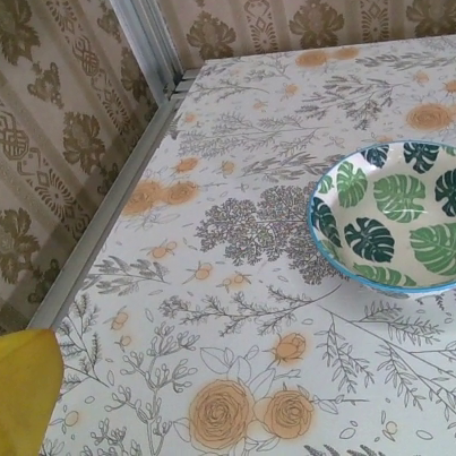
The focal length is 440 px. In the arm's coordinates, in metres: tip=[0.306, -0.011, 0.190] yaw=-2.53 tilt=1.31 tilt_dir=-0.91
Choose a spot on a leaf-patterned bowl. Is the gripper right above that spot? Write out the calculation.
Leaf-patterned bowl: pixel (412, 218)
Going straight down, the gripper lands: below the picture
Gap right in the picture ≈ 0.068 m
Gap up in the picture ≈ 0.174 m
Picture right, in the arm's axes = (cos(yaw), sin(yaw)) = (cos(-2.53), sin(-2.53)) = (-0.819, -0.574)
Picture up, in the arm's axes = (-sin(yaw), cos(yaw)) = (0.574, -0.819)
Move = gap right × picture right + gap up × picture up = 0.068 × (-0.819, -0.574) + 0.174 × (0.574, -0.819) = (0.044, -0.182) m
Target = tip + move = (0.306, -0.011) + (0.044, -0.182) = (0.350, -0.193) m
Distance to move = √(0.044² + (-0.182)²) = 0.187 m
Lined up (within 0.02 m)? 0.187 ≥ 0.02, so no
